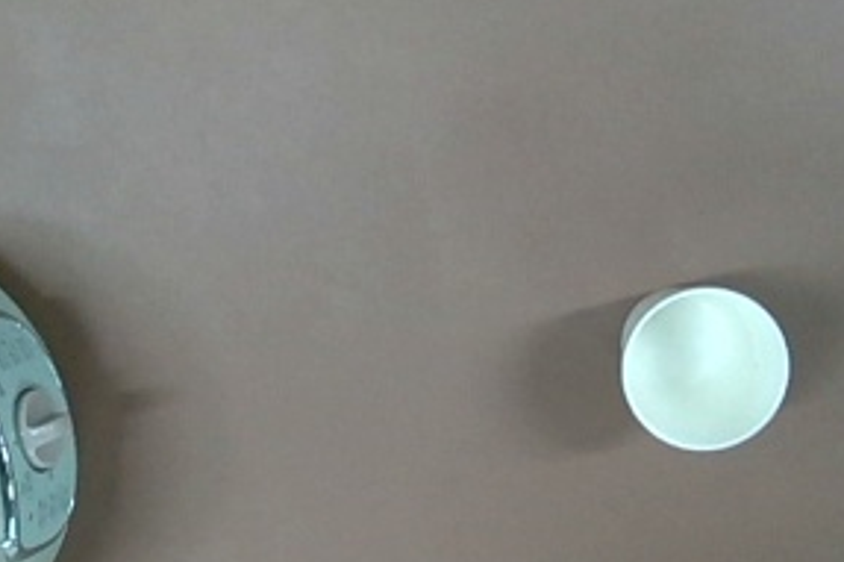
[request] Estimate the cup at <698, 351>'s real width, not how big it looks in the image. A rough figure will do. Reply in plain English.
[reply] 3 inches, roughly.
